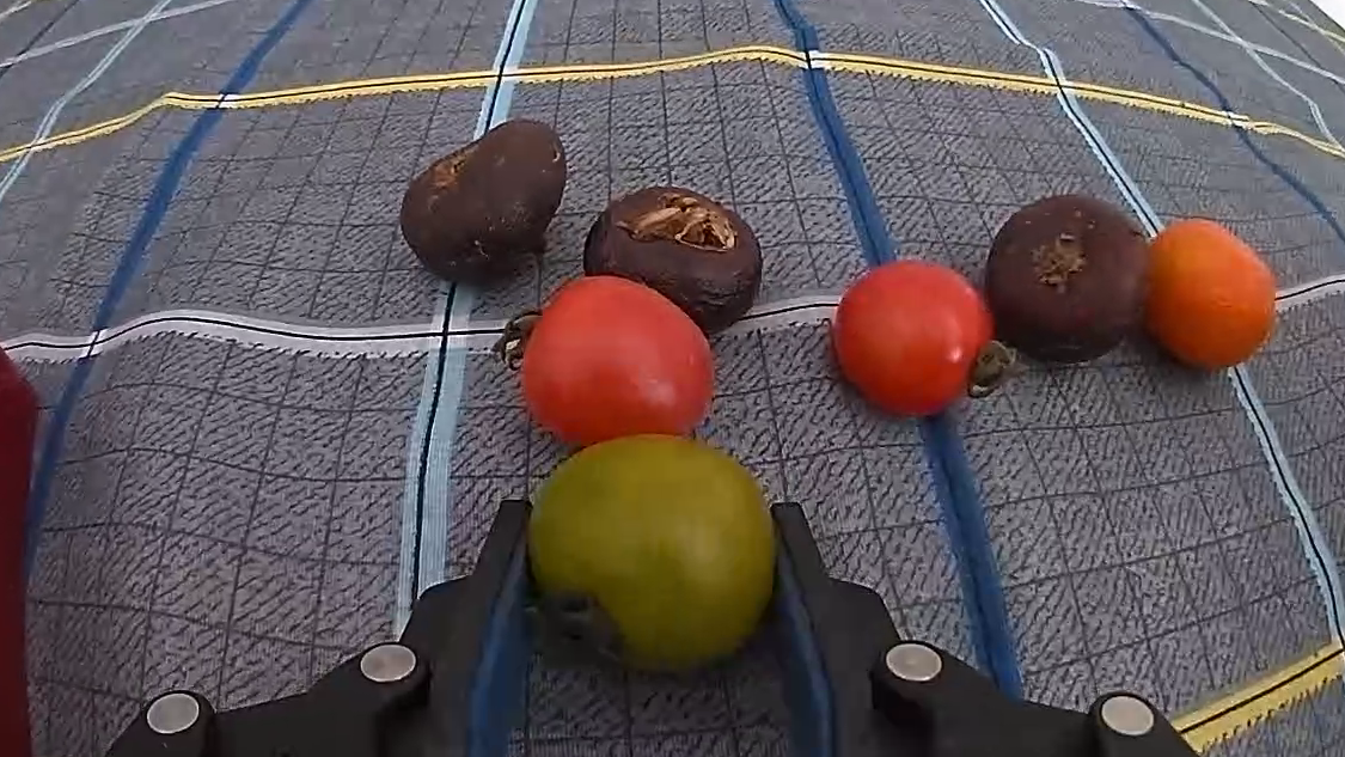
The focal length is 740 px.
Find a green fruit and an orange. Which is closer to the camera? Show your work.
Green fruit: at (654, 529), depth ~ 9.7 cm
Orange: at (1211, 292), depth ~ 13.7 cm
Compare the depths: 9.7 < 13.7
Closer: green fruit
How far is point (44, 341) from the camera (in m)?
0.154
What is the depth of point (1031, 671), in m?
0.111
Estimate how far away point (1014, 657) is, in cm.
11.3
